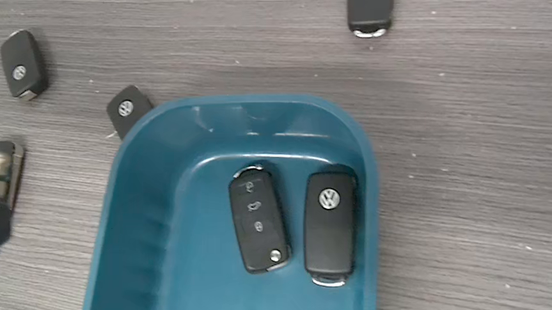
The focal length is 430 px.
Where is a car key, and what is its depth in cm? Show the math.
Position in the image: (253, 192)
Edge pixels: (246, 168), (269, 270)
Size in the image = sqrt((269 - 246)^2 + (270 - 168)^2) = 105 px
True size ≈ 6.6 cm
Depth = focal length * true size / size in the image = 430 * 6.6 / 105 = 27.0 cm
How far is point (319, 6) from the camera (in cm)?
34.6
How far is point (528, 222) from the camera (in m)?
0.264
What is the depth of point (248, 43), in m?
0.356
